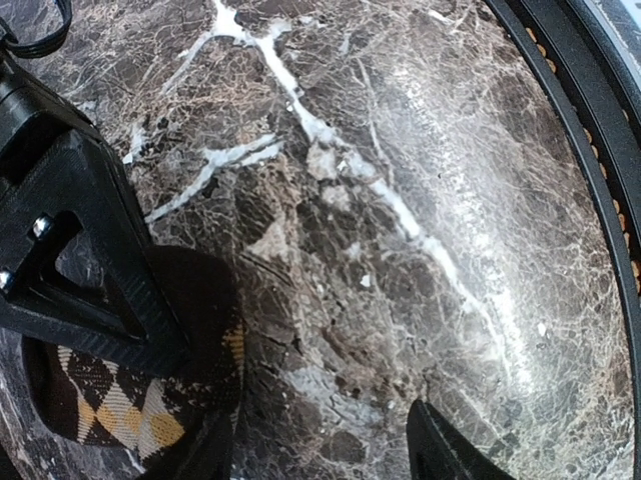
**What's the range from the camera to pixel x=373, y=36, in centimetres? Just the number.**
12.1

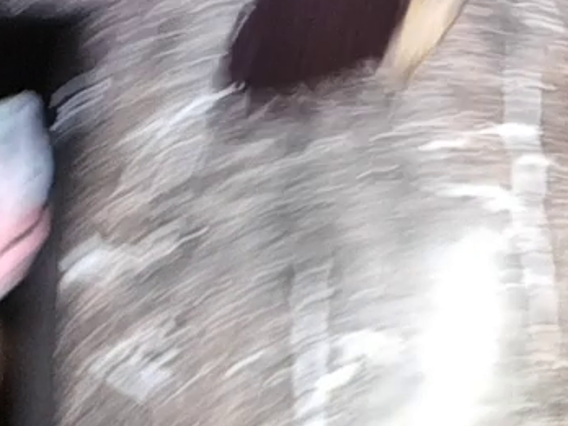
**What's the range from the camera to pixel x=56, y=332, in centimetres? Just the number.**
30.5

